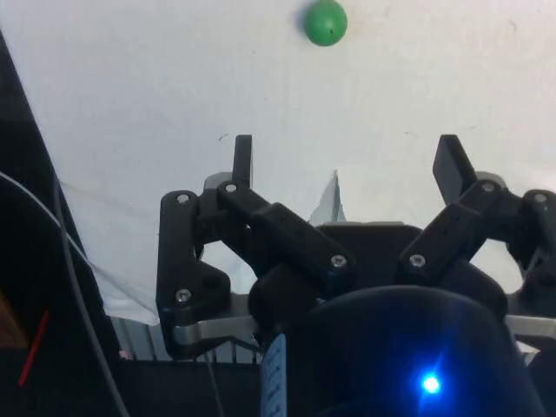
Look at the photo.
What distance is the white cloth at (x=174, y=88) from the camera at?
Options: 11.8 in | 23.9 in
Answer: 23.9 in
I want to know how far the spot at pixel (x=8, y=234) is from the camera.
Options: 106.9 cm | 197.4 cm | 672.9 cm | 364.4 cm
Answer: 106.9 cm
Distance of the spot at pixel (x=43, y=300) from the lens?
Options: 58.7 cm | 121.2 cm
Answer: 121.2 cm
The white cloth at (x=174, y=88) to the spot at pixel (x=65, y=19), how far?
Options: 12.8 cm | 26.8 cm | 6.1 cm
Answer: 12.8 cm
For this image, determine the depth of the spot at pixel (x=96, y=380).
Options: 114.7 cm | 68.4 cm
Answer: 114.7 cm
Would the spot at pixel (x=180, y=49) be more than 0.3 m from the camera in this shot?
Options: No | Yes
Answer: Yes
